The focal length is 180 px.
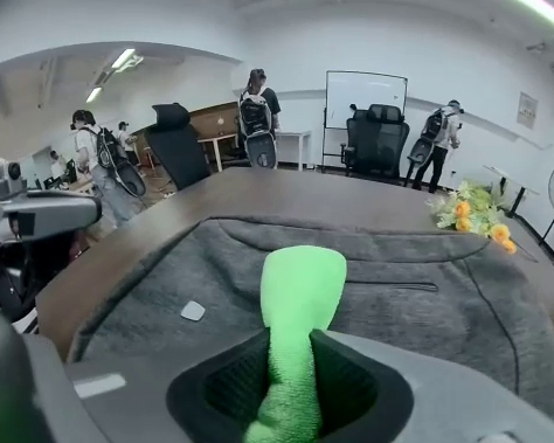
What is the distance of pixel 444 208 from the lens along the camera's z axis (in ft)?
1.103

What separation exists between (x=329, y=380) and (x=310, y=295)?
50mm

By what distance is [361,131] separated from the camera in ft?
5.016

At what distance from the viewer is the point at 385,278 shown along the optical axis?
0.481 ft

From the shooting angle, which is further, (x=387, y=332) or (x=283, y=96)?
(x=283, y=96)

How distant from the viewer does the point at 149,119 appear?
411.4 cm

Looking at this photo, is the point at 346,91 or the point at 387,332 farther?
the point at 346,91

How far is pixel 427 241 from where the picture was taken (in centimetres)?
16.0

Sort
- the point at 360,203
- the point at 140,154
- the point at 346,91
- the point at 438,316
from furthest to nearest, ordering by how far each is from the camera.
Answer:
the point at 140,154 → the point at 346,91 → the point at 360,203 → the point at 438,316

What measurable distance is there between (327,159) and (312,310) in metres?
3.408

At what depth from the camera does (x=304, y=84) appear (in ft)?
8.818

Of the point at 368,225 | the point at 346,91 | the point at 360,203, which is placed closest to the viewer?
the point at 368,225

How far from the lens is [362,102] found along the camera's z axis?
220.0cm

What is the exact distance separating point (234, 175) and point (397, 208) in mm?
556

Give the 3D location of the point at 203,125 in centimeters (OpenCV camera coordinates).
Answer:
(-171.5, -225.6, 383.1)

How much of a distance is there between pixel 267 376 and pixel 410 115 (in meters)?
3.465

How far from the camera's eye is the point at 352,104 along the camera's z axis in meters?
2.279

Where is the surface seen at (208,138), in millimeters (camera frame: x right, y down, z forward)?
(-1390, -1694, 3393)

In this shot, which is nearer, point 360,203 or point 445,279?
point 445,279

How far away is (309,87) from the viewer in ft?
8.779

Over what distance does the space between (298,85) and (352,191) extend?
3.224 m

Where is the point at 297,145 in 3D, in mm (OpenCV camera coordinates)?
(373, -1464, 3283)

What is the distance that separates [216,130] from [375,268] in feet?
14.547
